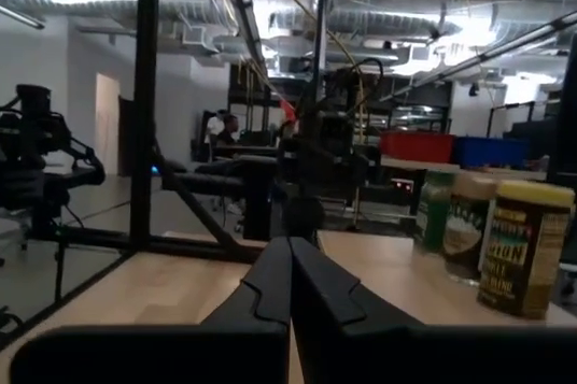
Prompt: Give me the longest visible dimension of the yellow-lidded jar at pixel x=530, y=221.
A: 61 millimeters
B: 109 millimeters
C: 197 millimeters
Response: B: 109 millimeters

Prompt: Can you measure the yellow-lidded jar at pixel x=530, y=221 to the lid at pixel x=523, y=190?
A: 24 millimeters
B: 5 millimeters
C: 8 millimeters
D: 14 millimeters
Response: A: 24 millimeters

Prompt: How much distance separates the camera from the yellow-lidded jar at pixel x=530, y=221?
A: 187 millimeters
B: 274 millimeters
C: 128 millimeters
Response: B: 274 millimeters

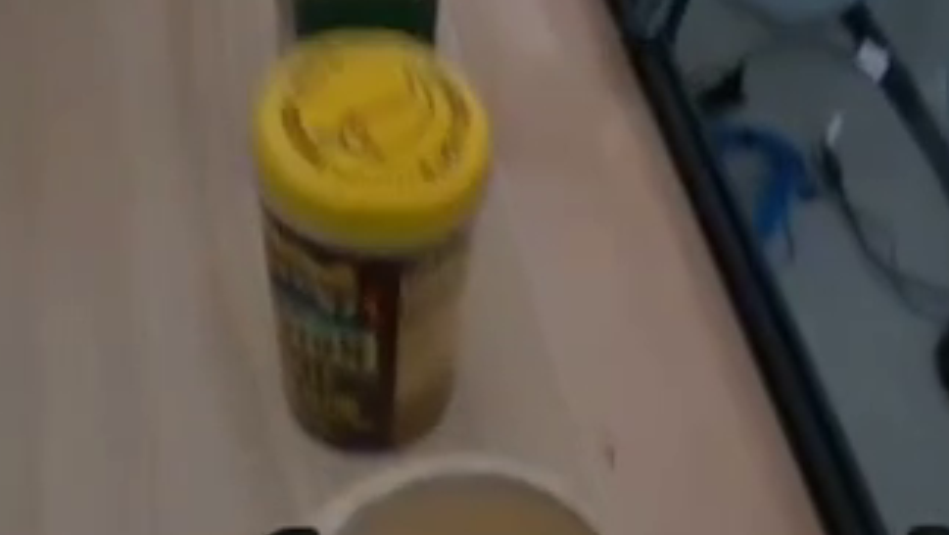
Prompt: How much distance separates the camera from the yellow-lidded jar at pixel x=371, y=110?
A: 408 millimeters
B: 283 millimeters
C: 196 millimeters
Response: C: 196 millimeters

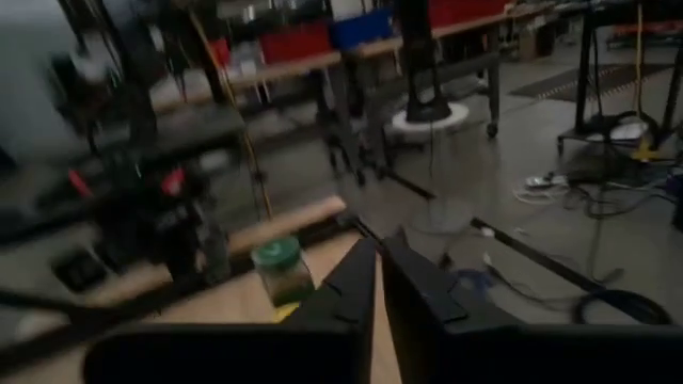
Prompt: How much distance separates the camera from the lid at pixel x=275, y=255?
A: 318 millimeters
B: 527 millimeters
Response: A: 318 millimeters

